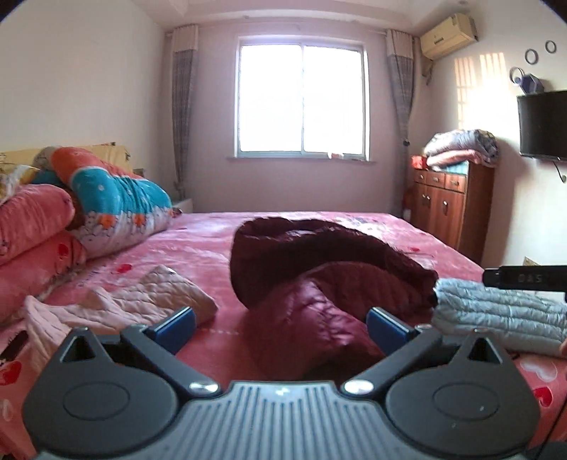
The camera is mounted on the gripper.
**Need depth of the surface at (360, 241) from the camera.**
Around 512mm.

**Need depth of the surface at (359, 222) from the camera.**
Around 1377mm.

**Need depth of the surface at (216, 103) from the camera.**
Around 2213mm.

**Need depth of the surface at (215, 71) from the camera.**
Around 2099mm.

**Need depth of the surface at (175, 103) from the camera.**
Around 2067mm.

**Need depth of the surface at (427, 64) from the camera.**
Around 1922mm.

